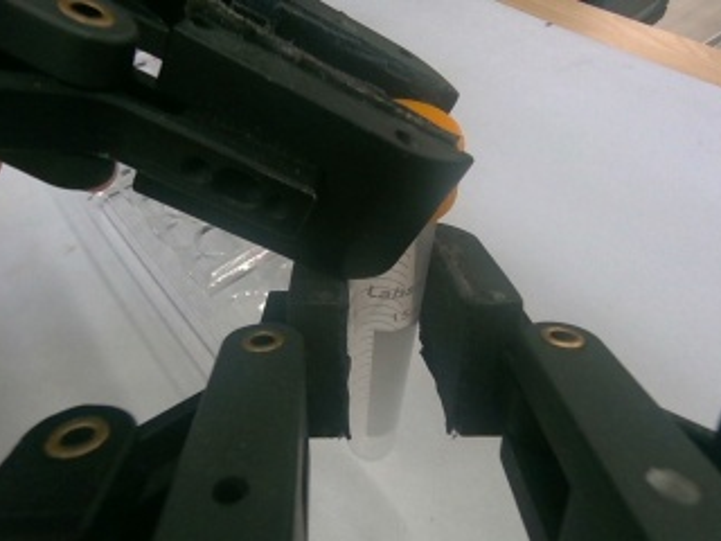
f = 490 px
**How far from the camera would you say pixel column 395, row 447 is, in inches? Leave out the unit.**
7.2

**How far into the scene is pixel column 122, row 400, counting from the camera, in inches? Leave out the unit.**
7.7

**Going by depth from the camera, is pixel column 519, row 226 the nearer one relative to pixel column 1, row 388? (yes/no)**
no

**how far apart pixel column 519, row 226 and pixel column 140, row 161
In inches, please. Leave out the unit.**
8.3

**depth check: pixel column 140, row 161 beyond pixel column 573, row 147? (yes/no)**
no

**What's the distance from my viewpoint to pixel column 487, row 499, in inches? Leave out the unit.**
6.7

